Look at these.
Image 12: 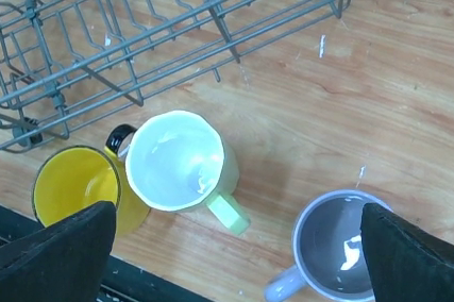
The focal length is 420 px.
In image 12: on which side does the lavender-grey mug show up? right
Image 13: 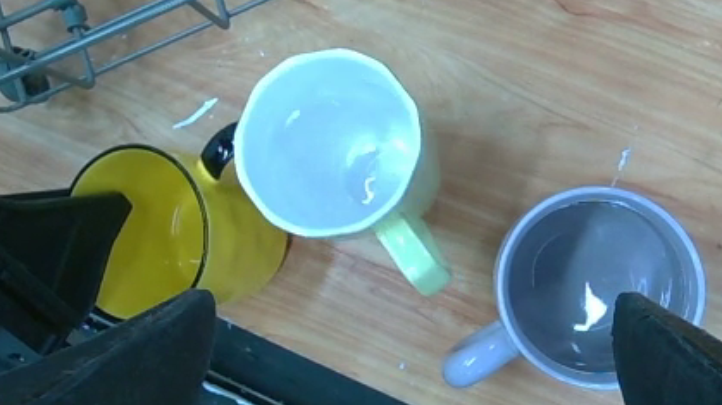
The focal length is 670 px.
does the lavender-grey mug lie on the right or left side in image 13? right
